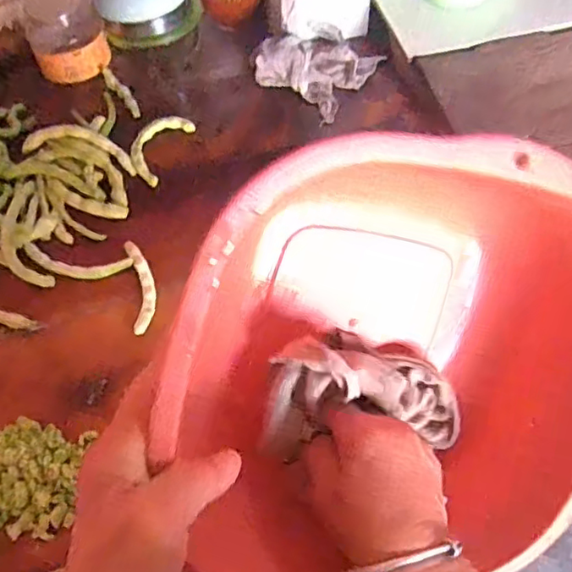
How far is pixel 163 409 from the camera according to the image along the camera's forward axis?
0.848 ft

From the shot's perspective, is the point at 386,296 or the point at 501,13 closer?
the point at 386,296

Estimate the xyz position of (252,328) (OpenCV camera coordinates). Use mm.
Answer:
(-21, 27, 371)

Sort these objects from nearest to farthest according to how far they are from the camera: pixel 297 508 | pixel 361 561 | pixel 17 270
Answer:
1. pixel 361 561
2. pixel 297 508
3. pixel 17 270

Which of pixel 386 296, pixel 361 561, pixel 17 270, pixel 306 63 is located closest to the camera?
pixel 361 561

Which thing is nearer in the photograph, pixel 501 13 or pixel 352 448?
pixel 352 448

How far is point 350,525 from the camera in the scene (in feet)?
1.014

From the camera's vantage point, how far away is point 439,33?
0.916 metres

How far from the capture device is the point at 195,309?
0.245 meters

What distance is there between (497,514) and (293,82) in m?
0.648

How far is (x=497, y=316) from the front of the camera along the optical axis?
0.391m

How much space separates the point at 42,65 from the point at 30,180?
0.206 m

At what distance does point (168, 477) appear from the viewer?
0.268 meters

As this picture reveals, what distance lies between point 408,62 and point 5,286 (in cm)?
60.3

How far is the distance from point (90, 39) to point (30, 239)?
35.1 centimetres

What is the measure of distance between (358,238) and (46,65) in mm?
639

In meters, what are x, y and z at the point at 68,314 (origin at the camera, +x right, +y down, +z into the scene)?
(-0.261, 0.034, 0.707)

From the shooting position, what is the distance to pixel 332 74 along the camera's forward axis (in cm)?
85.5

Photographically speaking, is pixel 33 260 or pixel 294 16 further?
pixel 294 16

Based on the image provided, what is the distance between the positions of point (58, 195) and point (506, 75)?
23.88 inches

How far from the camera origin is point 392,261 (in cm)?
45.9

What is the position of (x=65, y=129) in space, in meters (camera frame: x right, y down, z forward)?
(-0.291, -0.207, 0.780)

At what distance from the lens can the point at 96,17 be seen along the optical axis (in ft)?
2.809
